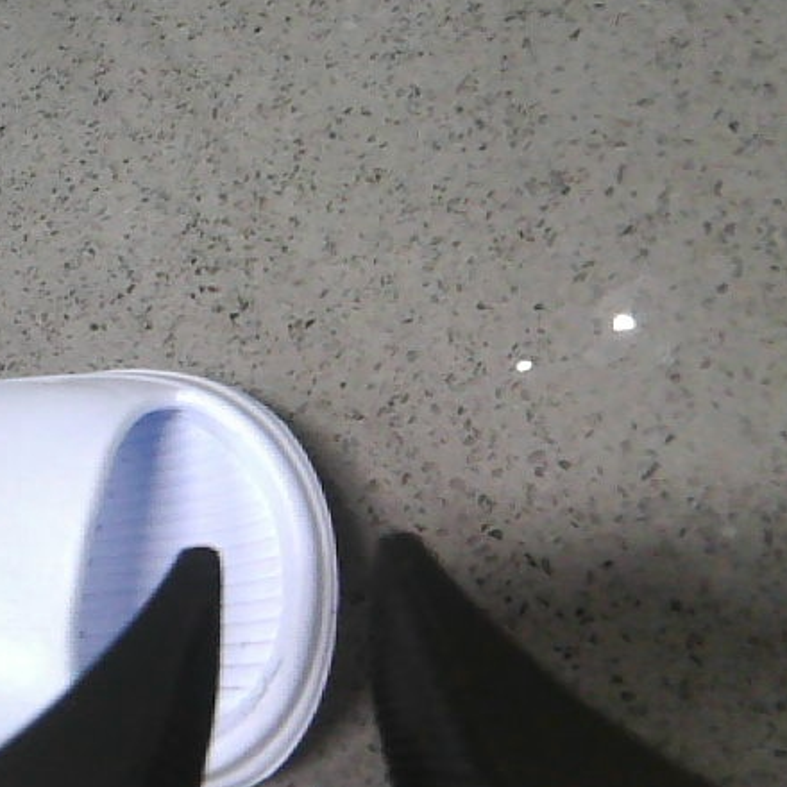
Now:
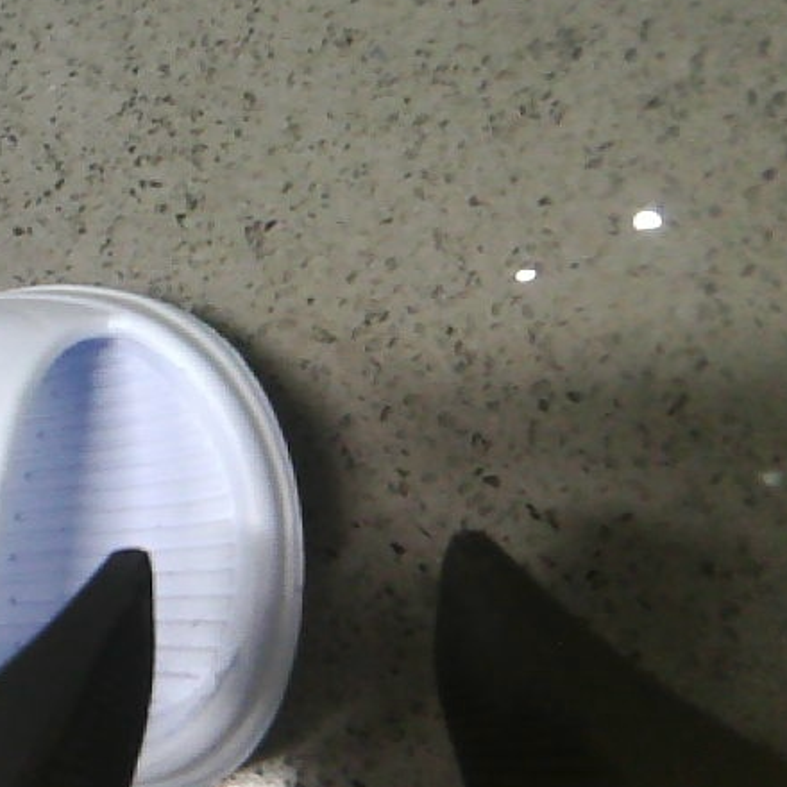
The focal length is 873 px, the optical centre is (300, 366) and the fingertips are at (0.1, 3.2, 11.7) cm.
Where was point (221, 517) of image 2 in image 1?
[268, 556]
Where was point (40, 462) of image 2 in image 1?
[111, 516]
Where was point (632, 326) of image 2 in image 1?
[612, 407]
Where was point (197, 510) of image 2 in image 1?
[247, 551]
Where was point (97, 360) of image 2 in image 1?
[162, 430]
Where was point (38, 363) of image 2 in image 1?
[119, 426]
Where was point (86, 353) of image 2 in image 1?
[153, 424]
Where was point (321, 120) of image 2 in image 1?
[353, 240]
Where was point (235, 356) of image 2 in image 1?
[282, 426]
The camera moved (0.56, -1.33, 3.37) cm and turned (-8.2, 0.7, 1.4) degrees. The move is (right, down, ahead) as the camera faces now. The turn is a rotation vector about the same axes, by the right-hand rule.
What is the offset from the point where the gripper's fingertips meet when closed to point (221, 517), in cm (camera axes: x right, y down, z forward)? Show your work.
In image 1: (268, 556)
Lens distortion: small
Corrected for the turn = (268, 556) rotated by (8.2, -0.7, -1.4) degrees = (261, 429)
Shift in y = 429 - 517 = -88 px
Pixels from centre = 429 - 366 = 63 px
Depth = (focal length * move down - pixels from centre * move ahead) / shift = (873 * (-1.33) - 63 * 3.37) / (-88) = (-1161.09 - 212.31) / (-88) = -1373.4 / (-88) = 15.6 cm
Right of the camera = (x - centre x) * depth / focal length = (221 - 300) * 15.6 / 873 = -1.4 cm
Down from the camera = (y - centre y) * depth / focal length = (517 - 366) * 15.6 / 873 = 2.7 cm
Offset = (right, down, depth) - fingertips = (-1.4, 2.7, 15.6) - (0.1, 3.2, 11.7) = (-1.5, -0.5, 3.9) cm
Between the fingers? no
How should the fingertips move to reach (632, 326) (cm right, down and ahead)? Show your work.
In image 1: (612, 407)
Lens distortion: small
Corrected for the turn = (612, 407) rotated by (8.2, -0.7, -1.4) degrees = (601, 274)
Shift in y = 274 - 326 = -52 px
Pixels from centre = 274 - 366 = -92 px
Depth = (focal length * move down - pixels from centre * move ahead) / shift = (873 * (-1.33) - (-92) * 3.37) / (-52) = (-1161.09 - (-310.04)) / (-52) = -851.05 / (-52) = 16.4 cm
Right of the camera = (x - centre x) * depth / focal length = (632 - 300) * 16.4 / 873 = 6.2 cm
Down from the camera = (y - centre y) * depth / focal length = (326 - 366) * 16.4 / 873 = -0.8 cm
Offset = (right, down, depth) - fingertips = (6.2, -0.8, 16.4) - (0.1, 3.2, 11.7) = (6.1, -4.0, 4.7) cm
Between the fingers? no
